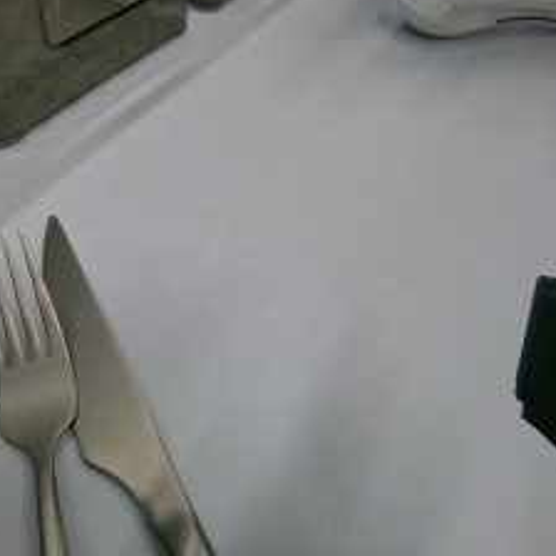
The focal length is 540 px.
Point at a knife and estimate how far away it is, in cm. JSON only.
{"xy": [115, 430], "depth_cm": 15.0}
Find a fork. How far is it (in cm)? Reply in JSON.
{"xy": [35, 371], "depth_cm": 16.1}
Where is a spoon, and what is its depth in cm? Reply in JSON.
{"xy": [443, 21], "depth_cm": 33.5}
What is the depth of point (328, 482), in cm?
14.4
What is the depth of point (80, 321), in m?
0.174
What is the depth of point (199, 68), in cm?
28.8
